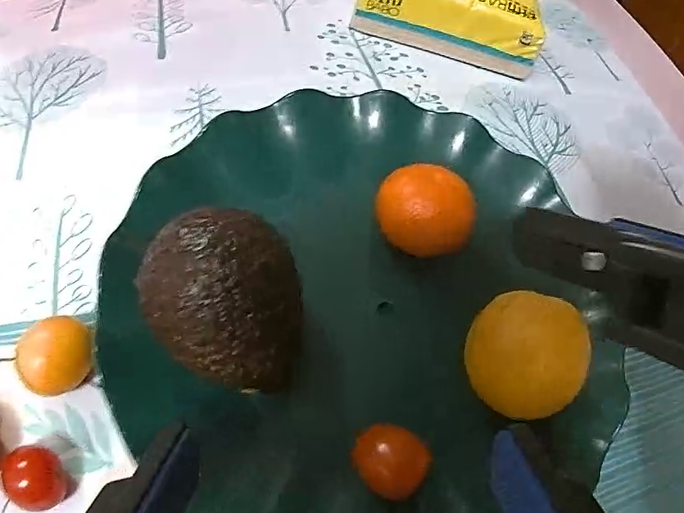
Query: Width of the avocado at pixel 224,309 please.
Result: 59 millimetres
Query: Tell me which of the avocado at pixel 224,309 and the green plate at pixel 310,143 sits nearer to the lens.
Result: the avocado
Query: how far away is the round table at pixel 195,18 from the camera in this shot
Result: 314 millimetres
